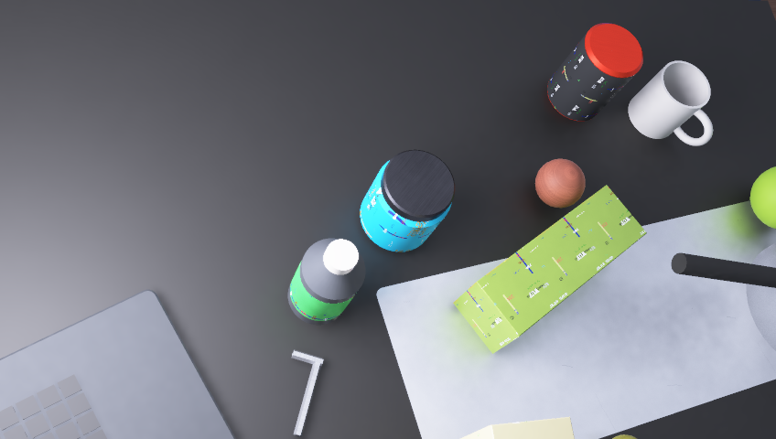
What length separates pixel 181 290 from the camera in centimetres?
83.6

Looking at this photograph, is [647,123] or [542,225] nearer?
[542,225]

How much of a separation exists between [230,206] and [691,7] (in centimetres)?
71.7

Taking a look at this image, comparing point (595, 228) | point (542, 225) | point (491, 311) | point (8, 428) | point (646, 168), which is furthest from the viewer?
point (646, 168)

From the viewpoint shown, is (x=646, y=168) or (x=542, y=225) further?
(x=646, y=168)

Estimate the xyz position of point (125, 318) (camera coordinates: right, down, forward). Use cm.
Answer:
(-25.0, 9.5, 80.0)

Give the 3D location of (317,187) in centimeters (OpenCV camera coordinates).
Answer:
(-7.7, -3.6, 91.9)

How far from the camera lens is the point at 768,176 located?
1.023 m

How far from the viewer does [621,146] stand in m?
1.049

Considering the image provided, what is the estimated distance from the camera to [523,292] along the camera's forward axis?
2.791ft

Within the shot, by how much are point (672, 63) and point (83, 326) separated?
2.399 feet

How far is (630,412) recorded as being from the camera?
0.911 meters

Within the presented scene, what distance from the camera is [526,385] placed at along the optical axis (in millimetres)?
892

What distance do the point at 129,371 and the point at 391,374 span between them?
256mm

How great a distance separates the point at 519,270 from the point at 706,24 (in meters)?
0.547

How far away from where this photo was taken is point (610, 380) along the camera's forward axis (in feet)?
3.016

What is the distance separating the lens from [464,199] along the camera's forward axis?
96.0 centimetres
